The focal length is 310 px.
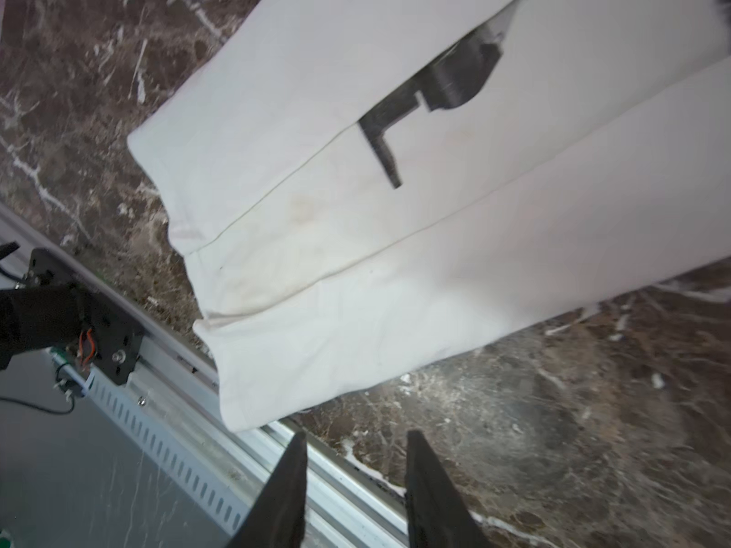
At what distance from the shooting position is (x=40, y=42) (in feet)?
1.145

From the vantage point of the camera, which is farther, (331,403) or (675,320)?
(331,403)

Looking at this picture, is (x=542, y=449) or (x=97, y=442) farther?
(x=97, y=442)

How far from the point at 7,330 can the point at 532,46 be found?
476 mm

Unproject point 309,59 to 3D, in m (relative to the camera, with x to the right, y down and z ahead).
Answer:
(-0.043, -0.155, 0.236)

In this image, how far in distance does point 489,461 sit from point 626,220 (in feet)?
0.536

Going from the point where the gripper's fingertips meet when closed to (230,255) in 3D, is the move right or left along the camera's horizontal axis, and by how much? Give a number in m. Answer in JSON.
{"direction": "left", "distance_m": 0.118}

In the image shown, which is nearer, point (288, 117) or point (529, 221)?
point (529, 221)

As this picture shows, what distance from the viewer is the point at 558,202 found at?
0.190 metres

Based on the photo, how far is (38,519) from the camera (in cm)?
39.6

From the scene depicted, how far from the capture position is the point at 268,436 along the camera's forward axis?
0.272 m

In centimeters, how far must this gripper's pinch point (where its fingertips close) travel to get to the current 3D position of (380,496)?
18.2

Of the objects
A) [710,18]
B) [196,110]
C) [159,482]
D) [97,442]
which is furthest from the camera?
[97,442]

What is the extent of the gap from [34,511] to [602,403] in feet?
2.190

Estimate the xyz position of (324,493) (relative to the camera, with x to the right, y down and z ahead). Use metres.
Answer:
(-0.034, 0.170, 0.254)

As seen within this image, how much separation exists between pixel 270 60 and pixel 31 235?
389 millimetres

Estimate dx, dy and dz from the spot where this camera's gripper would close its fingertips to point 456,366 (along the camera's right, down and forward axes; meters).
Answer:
(0.066, 0.009, 0.120)

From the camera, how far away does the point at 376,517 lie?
0.789 ft

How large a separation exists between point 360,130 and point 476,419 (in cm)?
20.9

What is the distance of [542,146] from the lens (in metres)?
0.191

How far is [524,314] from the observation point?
0.655 ft

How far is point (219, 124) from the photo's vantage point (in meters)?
0.269

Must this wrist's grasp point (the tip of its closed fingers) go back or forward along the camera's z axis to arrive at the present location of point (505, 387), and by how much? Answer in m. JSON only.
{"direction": "forward", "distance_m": 0.111}

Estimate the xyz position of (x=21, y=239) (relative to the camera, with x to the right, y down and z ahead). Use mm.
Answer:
(-448, -42, 382)

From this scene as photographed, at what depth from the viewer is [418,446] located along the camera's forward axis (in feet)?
0.280

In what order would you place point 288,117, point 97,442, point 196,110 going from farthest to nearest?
point 97,442 → point 196,110 → point 288,117

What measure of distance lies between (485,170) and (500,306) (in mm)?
83
